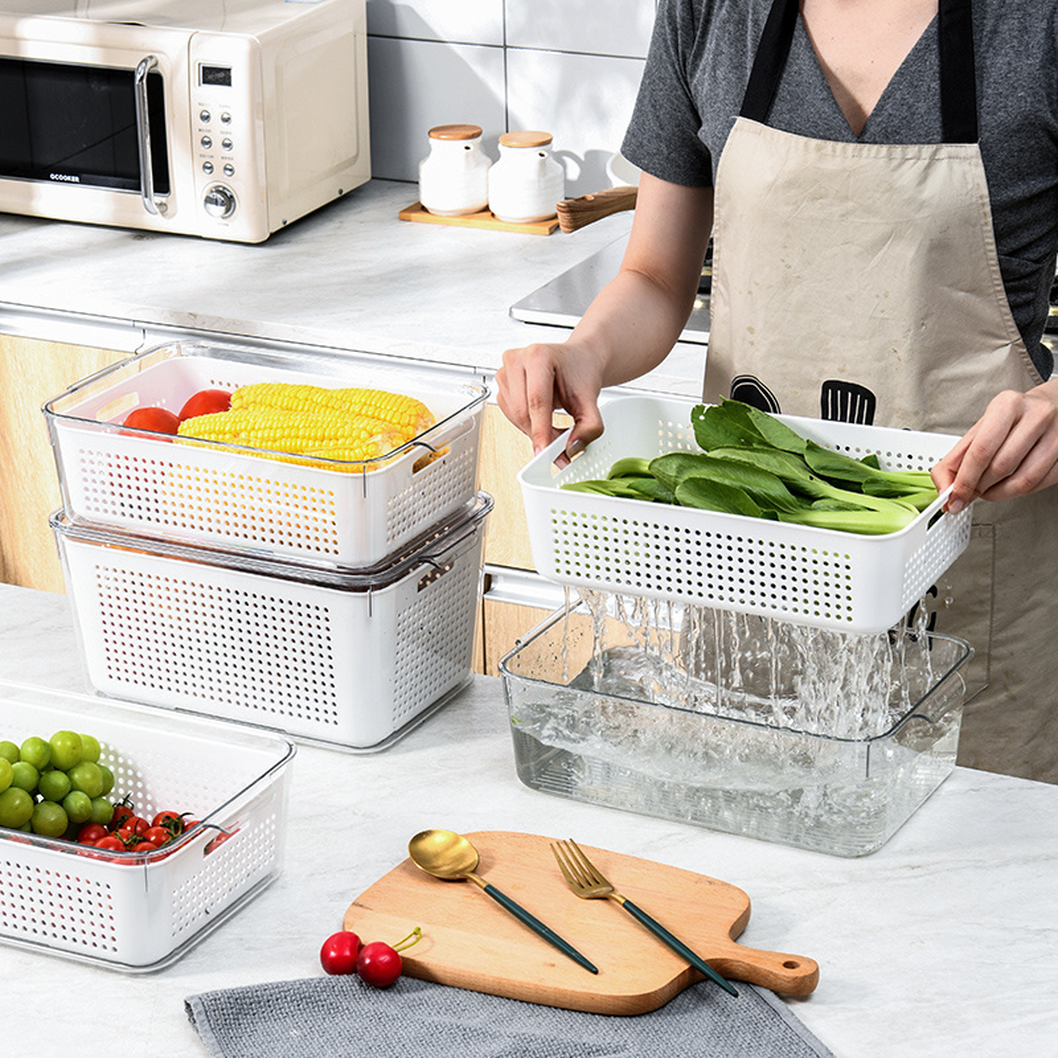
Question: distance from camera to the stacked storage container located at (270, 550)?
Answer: Approx. 170cm

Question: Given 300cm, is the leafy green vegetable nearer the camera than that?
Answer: Yep

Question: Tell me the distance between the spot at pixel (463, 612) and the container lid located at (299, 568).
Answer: Approx. 18cm

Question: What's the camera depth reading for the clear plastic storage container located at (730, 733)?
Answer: Approx. 157cm

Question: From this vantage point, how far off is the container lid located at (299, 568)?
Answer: Approx. 169cm

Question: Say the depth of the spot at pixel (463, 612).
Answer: Approx. 183cm

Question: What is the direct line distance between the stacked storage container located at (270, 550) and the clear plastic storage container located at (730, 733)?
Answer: Approx. 36cm

